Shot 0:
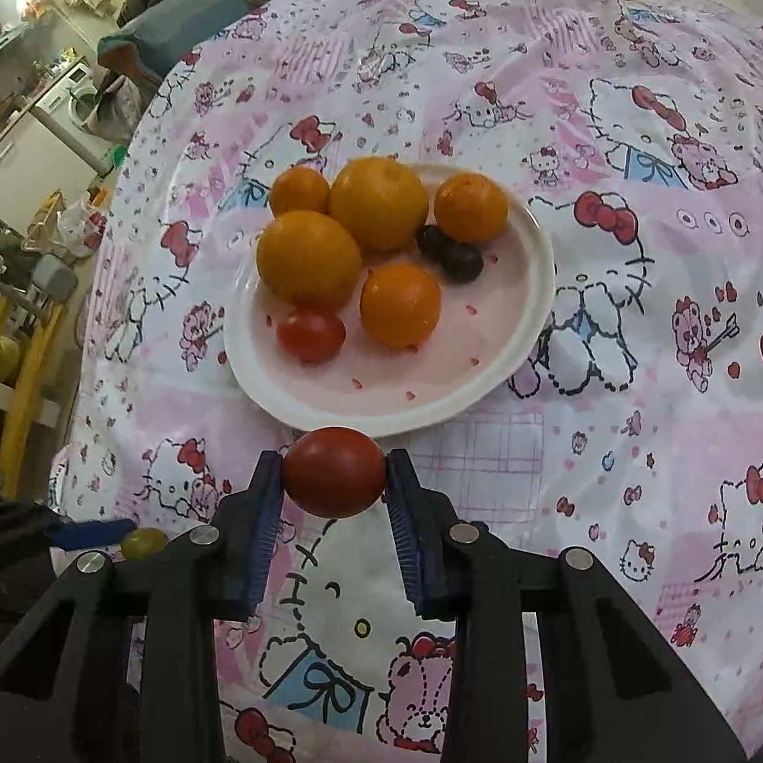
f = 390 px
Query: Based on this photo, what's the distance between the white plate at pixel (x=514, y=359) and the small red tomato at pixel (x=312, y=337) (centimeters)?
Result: 10.8
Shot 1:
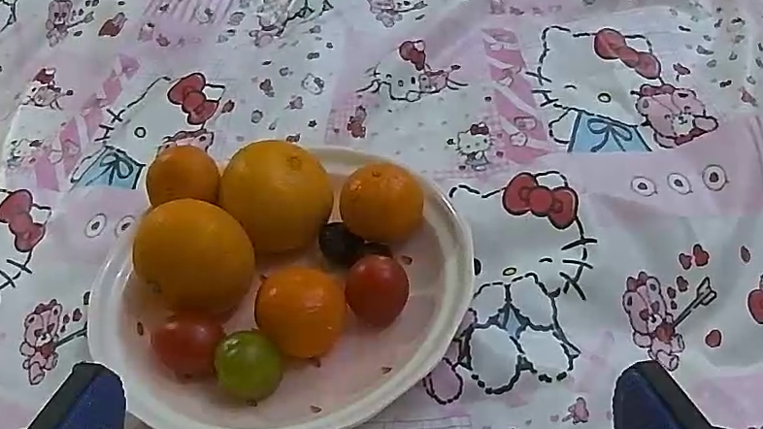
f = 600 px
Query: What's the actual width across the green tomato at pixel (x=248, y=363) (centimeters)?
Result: 3.3
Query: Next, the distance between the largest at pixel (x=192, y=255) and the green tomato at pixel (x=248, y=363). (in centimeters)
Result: 5.8
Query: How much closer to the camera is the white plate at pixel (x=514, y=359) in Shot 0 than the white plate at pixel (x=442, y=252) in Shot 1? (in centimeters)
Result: 13.9
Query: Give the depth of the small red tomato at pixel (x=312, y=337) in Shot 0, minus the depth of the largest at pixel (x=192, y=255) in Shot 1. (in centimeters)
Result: -6.1
